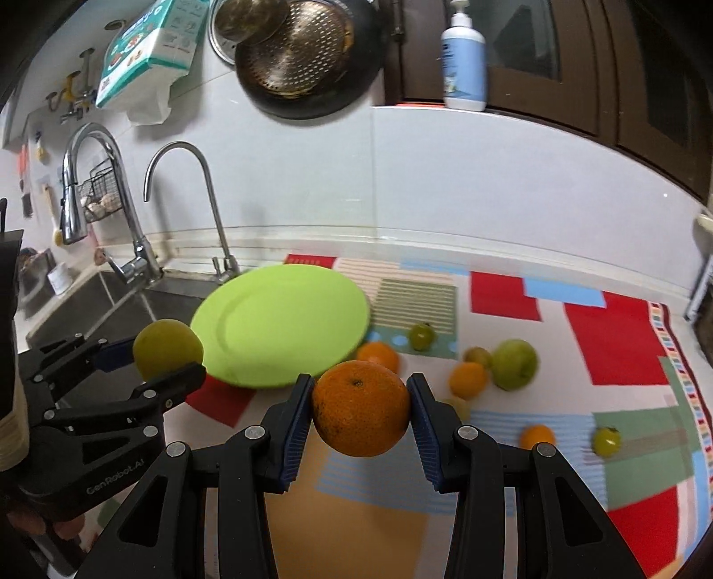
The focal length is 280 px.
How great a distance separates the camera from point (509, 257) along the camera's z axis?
35.9cm

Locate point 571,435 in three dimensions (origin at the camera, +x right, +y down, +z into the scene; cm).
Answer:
(19.5, 12.0, 17.7)

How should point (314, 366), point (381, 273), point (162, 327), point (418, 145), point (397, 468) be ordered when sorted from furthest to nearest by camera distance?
1. point (381, 273)
2. point (418, 145)
3. point (314, 366)
4. point (397, 468)
5. point (162, 327)

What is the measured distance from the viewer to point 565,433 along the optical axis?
18.0 centimetres

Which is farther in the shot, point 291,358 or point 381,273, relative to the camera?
point 381,273

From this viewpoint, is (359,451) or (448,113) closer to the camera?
(359,451)

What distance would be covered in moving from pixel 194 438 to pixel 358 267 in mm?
314

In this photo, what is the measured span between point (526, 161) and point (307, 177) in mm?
321

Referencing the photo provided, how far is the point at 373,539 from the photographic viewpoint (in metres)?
0.14

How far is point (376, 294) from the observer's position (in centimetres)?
36.6

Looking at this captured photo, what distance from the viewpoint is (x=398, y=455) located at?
19.2cm

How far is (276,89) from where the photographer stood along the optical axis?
0.27 meters

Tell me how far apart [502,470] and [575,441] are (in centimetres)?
21.5

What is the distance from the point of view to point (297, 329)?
1.013 ft

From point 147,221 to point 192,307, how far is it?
36.1cm

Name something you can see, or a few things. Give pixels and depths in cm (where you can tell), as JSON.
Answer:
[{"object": "patchwork mat", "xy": [620, 339]}, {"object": "big green apple", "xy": [514, 364], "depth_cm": 21.1}, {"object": "tangerine", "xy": [379, 356]}, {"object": "yellow-green tomato", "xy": [606, 441]}, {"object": "small green tomato", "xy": [422, 336], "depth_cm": 27.3}, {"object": "large orange", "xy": [360, 409], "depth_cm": 9.2}]

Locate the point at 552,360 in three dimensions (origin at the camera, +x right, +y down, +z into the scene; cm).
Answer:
(21.9, 6.2, 25.3)

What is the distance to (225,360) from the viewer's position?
0.857ft
